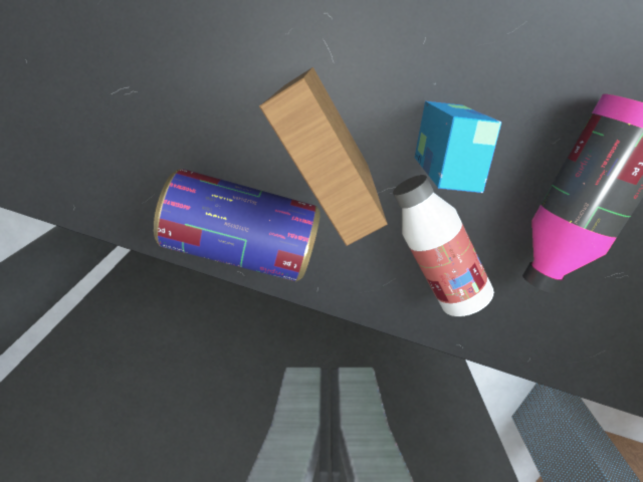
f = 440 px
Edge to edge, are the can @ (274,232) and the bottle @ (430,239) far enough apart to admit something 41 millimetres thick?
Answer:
Yep
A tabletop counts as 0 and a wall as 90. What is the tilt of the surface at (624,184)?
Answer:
Approx. 7 degrees
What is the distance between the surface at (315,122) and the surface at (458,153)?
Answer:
Approx. 106 millimetres
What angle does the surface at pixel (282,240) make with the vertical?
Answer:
Approx. 70 degrees
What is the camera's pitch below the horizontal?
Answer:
Approx. 66 degrees
